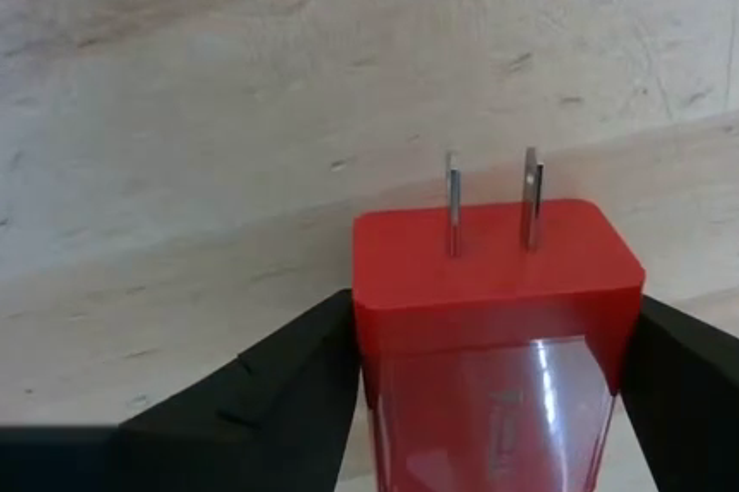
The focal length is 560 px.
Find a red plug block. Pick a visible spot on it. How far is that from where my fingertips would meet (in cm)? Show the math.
Where the fingertips would meet: pixel (490, 308), depth: about 11.0 cm
Red plug block: pixel (499, 283), depth: about 8.3 cm
Ahead = object depth - fingertip depth = 8.3 - 11.0 = -2.7 cm
Right of the fingertips: about -0.1 cm
Down from the fingertips: about -0.8 cm
Distance = sqrt(ahead^2 + right^2 + down^2) = sqrt((-2.7)^2 + (-0.1)^2 + (-0.8)^2) = 2.8 cm
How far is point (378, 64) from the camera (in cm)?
8.7
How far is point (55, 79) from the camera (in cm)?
8.2
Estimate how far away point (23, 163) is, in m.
0.087
